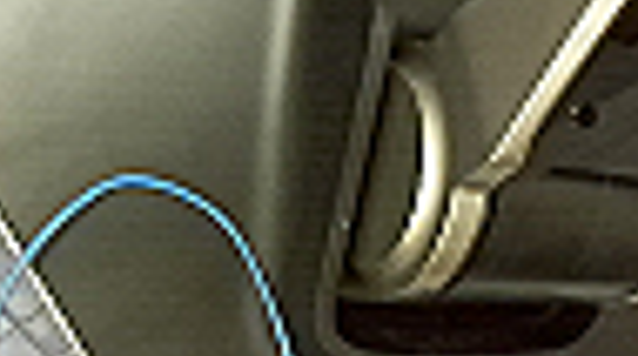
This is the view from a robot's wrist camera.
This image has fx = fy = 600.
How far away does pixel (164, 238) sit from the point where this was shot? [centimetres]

29.2 centimeters

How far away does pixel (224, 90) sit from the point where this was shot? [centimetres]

29.8 centimeters

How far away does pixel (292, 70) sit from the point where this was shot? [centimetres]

30.7 centimeters

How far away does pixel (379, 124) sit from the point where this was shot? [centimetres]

29.0 centimeters

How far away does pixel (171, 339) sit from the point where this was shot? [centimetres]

29.7 centimeters

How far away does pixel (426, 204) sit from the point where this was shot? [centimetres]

25.2 centimeters

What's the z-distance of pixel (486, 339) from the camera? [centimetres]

36.8 centimeters

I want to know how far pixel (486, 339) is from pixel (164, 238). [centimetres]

20.8 centimeters

